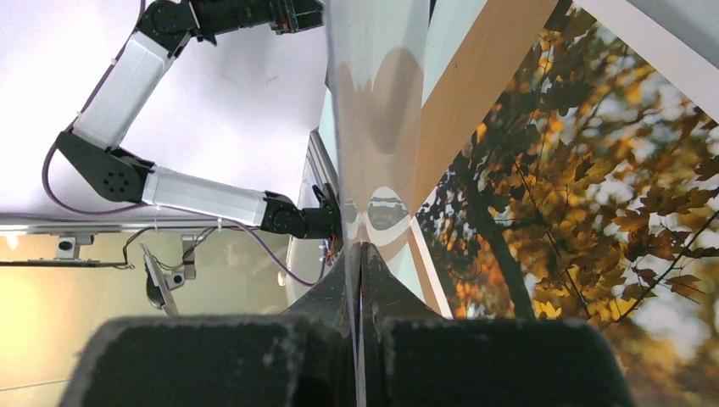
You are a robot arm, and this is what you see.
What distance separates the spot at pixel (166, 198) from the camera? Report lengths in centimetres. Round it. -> 59 centimetres.
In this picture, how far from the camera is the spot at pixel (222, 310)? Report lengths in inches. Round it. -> 48 inches.
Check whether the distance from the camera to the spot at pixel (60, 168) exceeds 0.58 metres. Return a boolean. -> True
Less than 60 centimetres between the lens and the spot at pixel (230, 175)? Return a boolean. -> False
